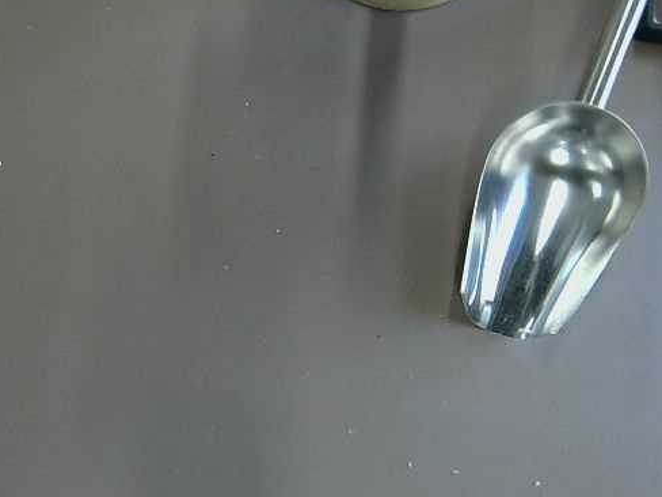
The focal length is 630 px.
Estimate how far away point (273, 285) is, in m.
0.420
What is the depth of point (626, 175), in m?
0.389
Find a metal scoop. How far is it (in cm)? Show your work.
Position in the image: (556, 231)
Opposite edges: (519, 118), (645, 193)
Apparent size = √((645 − 519)² + (193 − 118)²) = 147 px
Actual size ≈ 8.9 cm
Distance = focal length × actual size / apparent size = 630 × 8.9 / 147 = 38.1 cm
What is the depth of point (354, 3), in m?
0.446
